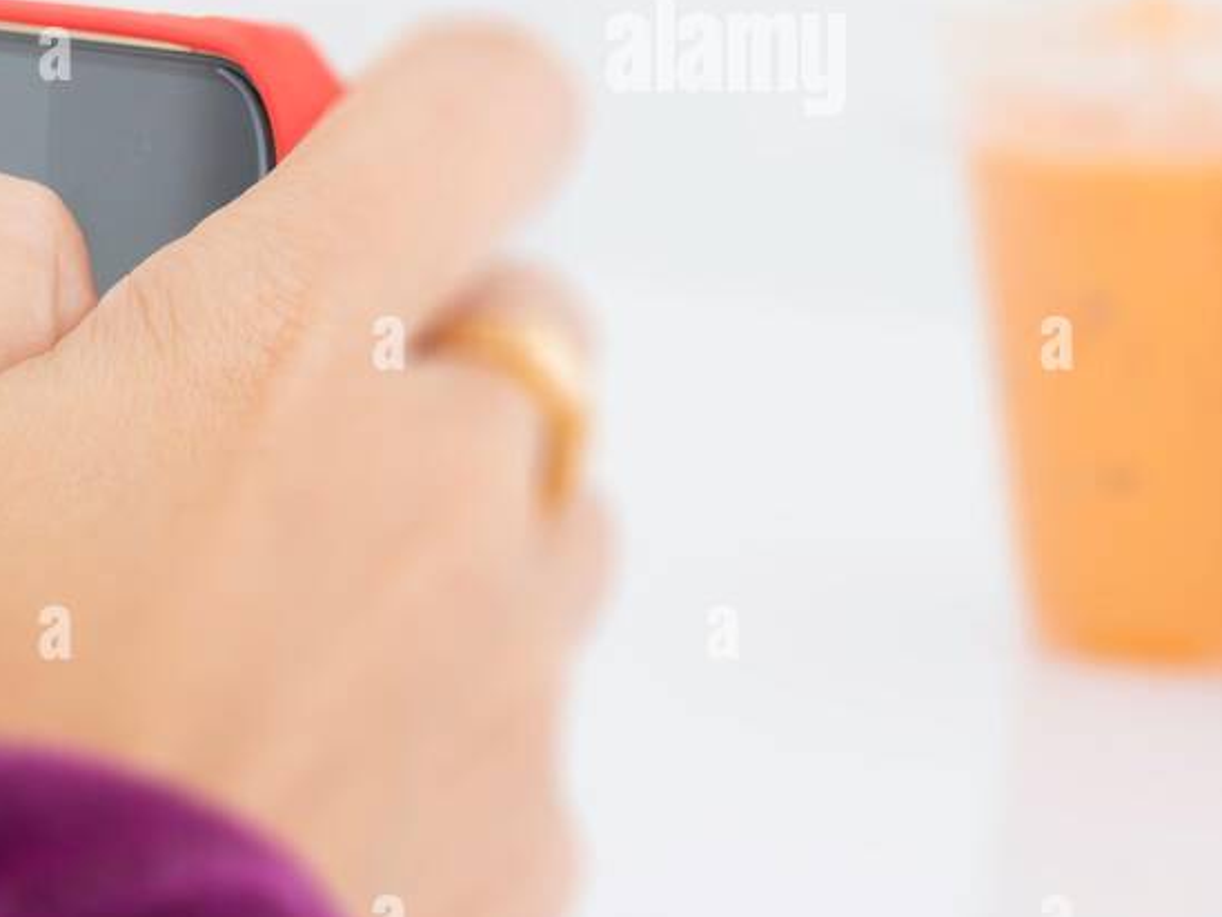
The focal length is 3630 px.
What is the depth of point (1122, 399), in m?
0.663
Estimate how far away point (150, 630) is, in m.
0.368
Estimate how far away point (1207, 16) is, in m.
0.663
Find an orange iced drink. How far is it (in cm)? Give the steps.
Pixel: (1189, 317)
Edges: (1189, 14), (1189, 657)
Apparent size = 657 - 14 = 643 px
Real size ≈ 11.7 cm
Distance from the camera = focal length × real size / apparent size = 3630 × 11.7 / 643 = 66.1 cm
